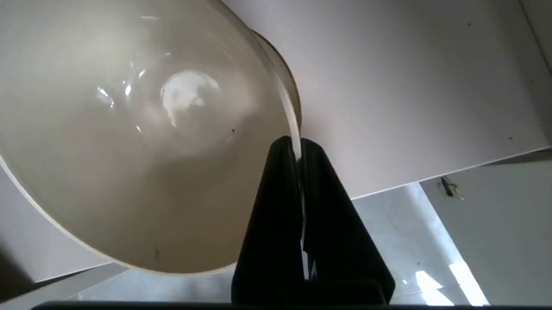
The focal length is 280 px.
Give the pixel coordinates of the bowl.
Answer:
[147, 128]

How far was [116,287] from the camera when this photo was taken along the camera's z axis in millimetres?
695

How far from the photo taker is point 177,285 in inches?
26.19

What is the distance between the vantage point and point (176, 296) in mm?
680
